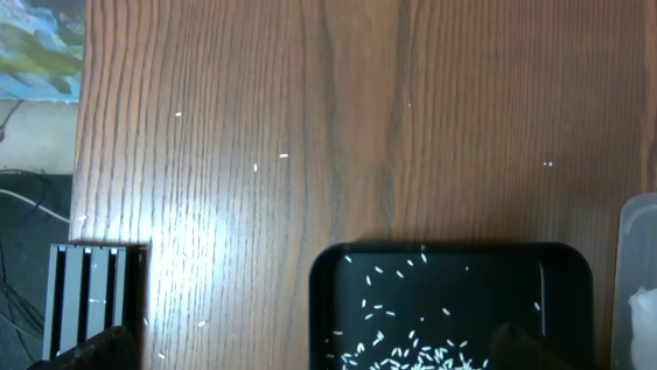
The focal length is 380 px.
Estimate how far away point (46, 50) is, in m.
0.824
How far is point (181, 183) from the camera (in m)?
0.301
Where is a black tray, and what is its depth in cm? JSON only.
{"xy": [487, 280], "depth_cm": 28.6}
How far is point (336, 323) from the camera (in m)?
0.289
